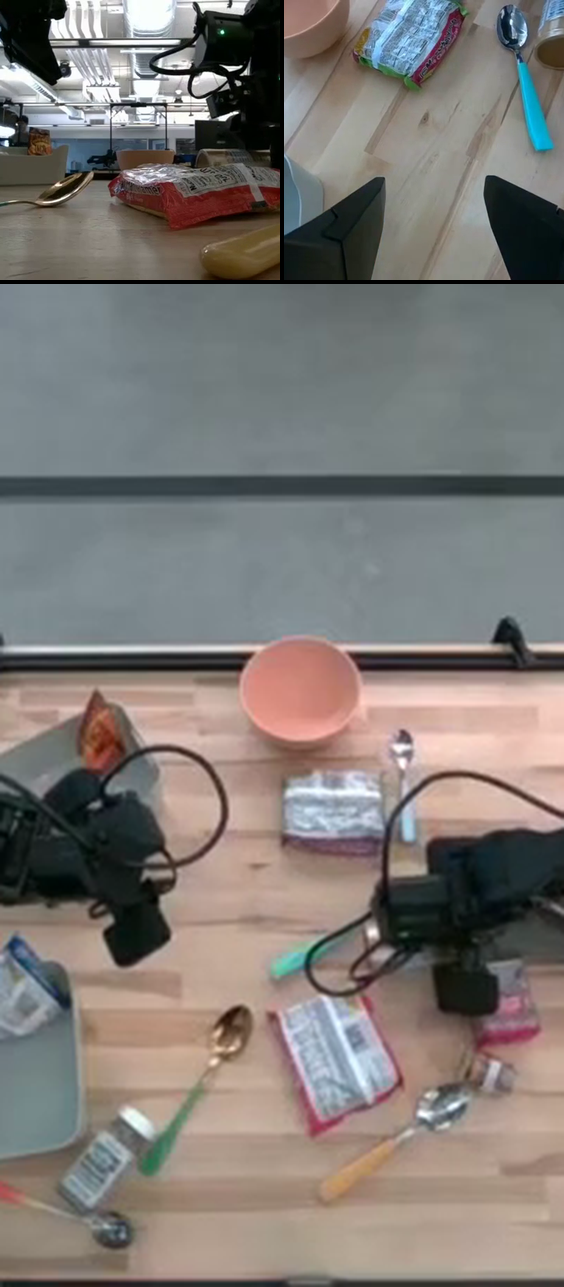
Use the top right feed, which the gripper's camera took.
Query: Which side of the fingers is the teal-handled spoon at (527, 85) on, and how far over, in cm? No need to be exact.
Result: Approximately 12 cm to the right.
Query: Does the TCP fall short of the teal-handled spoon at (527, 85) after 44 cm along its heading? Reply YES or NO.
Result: NO
